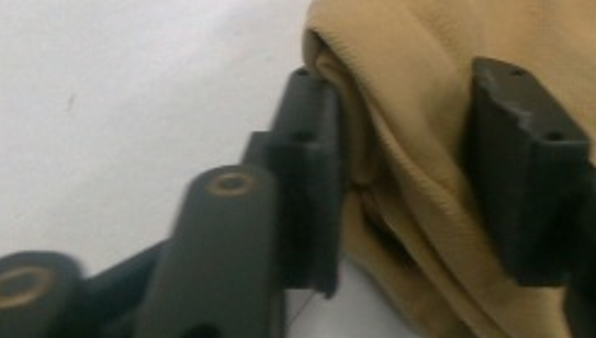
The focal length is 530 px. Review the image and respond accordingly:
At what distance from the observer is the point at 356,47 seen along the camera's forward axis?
88 mm

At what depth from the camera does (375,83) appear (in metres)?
0.087

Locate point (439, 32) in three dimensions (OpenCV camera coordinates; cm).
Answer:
(2.7, -2.6, 9.8)

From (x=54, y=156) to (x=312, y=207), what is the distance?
56 millimetres

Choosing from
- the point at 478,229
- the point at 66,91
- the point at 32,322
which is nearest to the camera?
the point at 32,322

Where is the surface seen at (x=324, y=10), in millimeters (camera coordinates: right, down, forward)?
(5, -28, 92)

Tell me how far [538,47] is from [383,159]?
2.35 inches

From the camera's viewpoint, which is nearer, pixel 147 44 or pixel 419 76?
pixel 419 76

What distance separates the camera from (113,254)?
0.335 feet

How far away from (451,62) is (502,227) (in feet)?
0.109

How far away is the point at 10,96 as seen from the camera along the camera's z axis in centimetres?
10.8

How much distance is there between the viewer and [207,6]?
122mm

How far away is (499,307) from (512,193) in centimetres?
2.4

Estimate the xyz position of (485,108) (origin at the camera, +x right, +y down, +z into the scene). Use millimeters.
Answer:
(32, -10, 85)

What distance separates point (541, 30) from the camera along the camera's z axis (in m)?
0.125

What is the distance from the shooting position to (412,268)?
0.099m

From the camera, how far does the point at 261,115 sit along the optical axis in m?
0.116

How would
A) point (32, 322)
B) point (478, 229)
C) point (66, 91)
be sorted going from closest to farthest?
1. point (32, 322)
2. point (478, 229)
3. point (66, 91)

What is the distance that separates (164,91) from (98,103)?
0.013 metres

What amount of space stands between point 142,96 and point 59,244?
3.2 cm

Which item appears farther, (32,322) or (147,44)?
(147,44)

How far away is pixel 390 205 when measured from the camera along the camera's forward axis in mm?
96

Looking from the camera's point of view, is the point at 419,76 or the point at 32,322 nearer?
the point at 32,322
